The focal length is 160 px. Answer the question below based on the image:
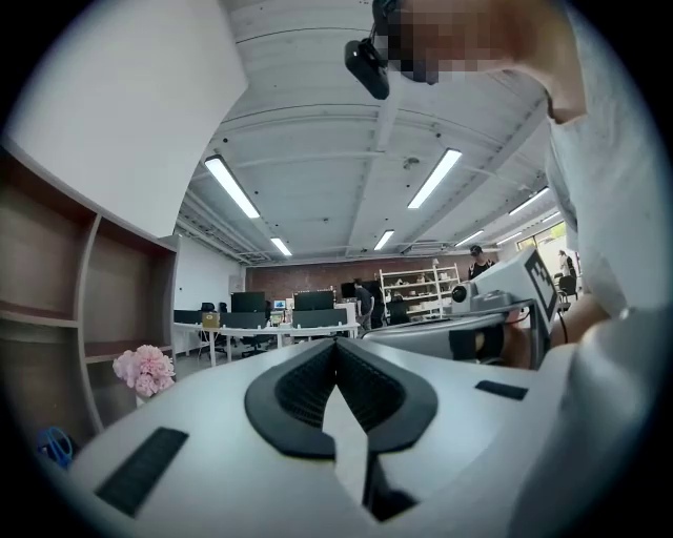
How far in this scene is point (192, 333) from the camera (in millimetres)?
2519

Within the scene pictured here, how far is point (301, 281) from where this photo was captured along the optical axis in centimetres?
454.8

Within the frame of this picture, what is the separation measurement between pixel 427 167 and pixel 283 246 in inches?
126.96

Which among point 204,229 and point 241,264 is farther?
point 241,264

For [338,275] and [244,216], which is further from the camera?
[338,275]

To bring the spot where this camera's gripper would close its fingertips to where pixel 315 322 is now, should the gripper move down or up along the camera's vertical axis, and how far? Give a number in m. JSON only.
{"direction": "down", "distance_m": 0.778}

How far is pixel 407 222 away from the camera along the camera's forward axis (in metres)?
3.638

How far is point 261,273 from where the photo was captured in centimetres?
456.8

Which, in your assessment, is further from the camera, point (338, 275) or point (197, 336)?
point (338, 275)

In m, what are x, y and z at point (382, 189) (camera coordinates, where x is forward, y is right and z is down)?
(2.459, 0.800, -1.249)

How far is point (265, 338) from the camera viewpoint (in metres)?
2.903

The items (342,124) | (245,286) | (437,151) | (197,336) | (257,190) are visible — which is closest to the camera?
(342,124)

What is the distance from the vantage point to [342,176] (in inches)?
83.46

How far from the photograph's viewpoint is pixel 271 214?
2.915m

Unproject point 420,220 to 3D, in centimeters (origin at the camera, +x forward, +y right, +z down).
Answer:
(354.5, 209.7, -107.9)

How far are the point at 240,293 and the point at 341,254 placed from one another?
122.10 inches

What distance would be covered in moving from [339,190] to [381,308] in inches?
130.96

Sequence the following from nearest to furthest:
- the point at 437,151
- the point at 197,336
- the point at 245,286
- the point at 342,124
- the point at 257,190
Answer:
the point at 342,124, the point at 437,151, the point at 257,190, the point at 197,336, the point at 245,286

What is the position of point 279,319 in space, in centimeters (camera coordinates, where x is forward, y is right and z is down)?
(223.9, -82.8, 84.1)

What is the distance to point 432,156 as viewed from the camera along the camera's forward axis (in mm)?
1720

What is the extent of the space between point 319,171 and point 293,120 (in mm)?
803

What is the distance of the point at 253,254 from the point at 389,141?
4360 mm

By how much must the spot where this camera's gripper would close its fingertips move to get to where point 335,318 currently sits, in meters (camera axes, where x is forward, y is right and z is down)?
(2.097, 0.014, 0.736)

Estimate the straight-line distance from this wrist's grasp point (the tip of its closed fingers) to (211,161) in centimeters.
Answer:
187.6

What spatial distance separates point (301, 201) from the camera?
2.608 meters

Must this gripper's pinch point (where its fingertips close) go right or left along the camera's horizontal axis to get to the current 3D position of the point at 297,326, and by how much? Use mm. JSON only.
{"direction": "left", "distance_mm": 541}

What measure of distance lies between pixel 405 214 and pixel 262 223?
3096mm
